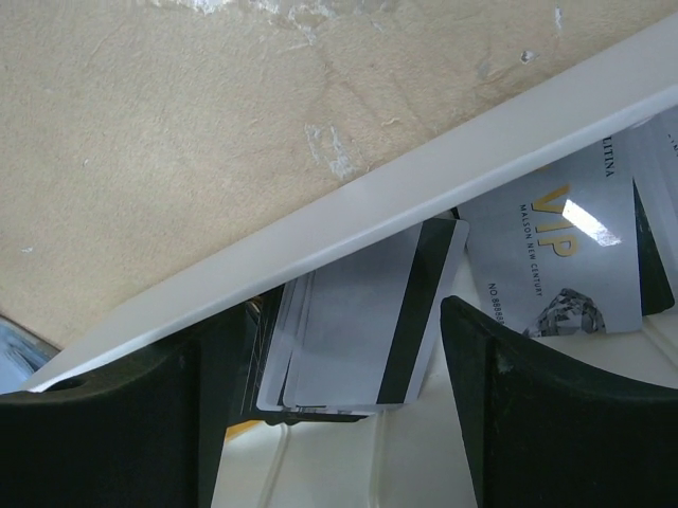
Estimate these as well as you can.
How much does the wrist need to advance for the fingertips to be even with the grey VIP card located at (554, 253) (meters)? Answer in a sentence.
The gripper's remaining advance to be level with the grey VIP card located at (554, 253) is 0.013 meters.

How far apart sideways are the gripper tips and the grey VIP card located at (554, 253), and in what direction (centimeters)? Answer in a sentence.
To be in line with the grey VIP card located at (554, 253), the fingertips should slide 7.6 centimeters to the right.

